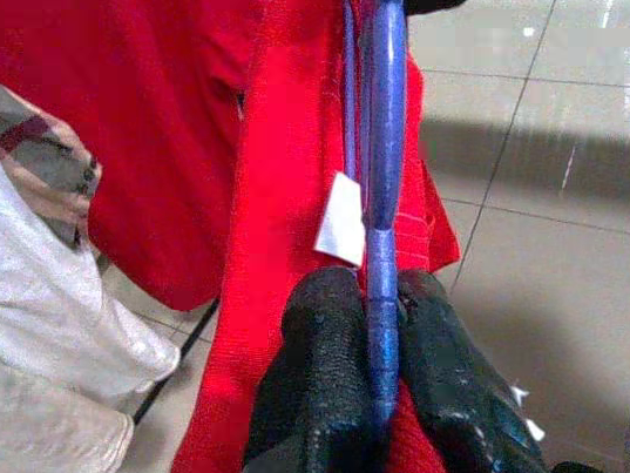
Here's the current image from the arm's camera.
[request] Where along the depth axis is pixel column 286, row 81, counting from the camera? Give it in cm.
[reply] Looks like 15.7 centimetres.
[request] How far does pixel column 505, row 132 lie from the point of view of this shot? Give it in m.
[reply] 1.244 metres.
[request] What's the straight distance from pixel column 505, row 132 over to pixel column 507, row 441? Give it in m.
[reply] Roughly 1.313 metres in a straight line.
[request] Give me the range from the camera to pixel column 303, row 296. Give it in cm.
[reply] 8.0 centimetres, roughly.
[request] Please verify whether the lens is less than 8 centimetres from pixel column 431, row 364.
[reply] Yes.
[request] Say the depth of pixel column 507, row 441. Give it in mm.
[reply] It's about 55 millimetres away.
